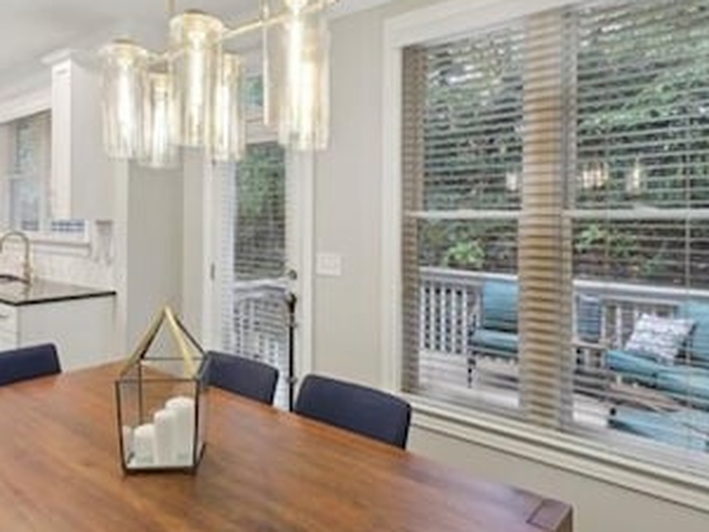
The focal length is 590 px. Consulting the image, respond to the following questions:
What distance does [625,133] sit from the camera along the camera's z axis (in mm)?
2283

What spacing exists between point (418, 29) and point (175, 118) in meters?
1.61

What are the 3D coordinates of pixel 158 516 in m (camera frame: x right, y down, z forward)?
(-0.43, 0.53, 1.27)

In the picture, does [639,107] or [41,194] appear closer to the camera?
[639,107]

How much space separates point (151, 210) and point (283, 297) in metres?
1.16

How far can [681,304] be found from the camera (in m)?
2.25

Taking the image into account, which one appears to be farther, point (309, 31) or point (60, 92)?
point (60, 92)

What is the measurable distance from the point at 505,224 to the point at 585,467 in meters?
0.99

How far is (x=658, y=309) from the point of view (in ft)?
7.55

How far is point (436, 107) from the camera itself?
2.81 meters

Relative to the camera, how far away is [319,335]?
3.23 m

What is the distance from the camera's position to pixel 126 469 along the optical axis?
1465mm

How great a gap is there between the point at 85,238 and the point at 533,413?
125 inches

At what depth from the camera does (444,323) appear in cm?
289

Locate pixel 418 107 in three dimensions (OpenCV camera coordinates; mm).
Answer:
(294, -797, 2864)

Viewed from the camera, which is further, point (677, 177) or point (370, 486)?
point (677, 177)

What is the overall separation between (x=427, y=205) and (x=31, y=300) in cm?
246

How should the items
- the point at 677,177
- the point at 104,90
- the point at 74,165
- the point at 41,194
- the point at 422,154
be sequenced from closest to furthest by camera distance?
the point at 104,90 → the point at 677,177 → the point at 422,154 → the point at 74,165 → the point at 41,194

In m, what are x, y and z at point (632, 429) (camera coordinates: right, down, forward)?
(1.02, 0.60, 2.40)

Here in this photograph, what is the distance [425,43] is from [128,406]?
6.95ft

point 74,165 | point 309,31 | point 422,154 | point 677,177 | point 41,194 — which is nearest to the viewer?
point 309,31

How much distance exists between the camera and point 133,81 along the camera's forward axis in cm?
166

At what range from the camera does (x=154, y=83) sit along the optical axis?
5.58 ft
